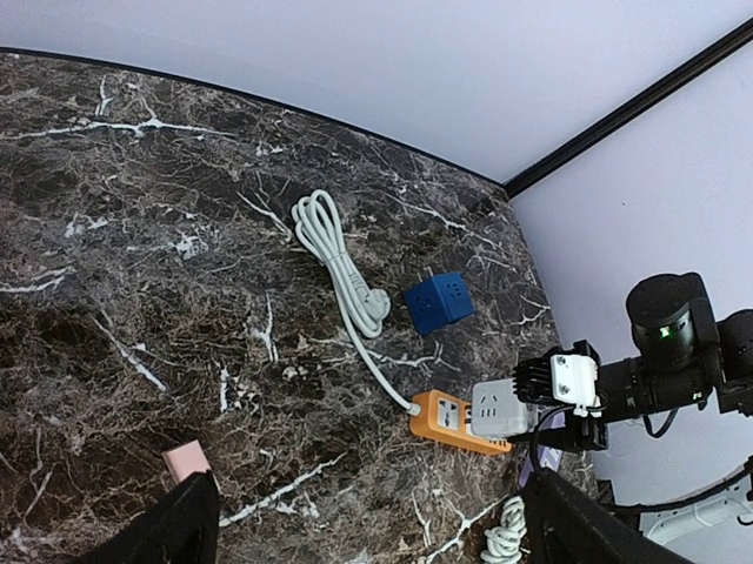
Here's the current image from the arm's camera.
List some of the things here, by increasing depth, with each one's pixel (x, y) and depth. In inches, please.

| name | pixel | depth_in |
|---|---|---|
| pink block | [181, 462] | 9.9 |
| white coiled cable | [504, 541] | 15.8 |
| white coiled cable | [318, 222] | 17.3 |
| orange power strip | [445, 418] | 17.3 |
| blue cube | [441, 300] | 18.7 |

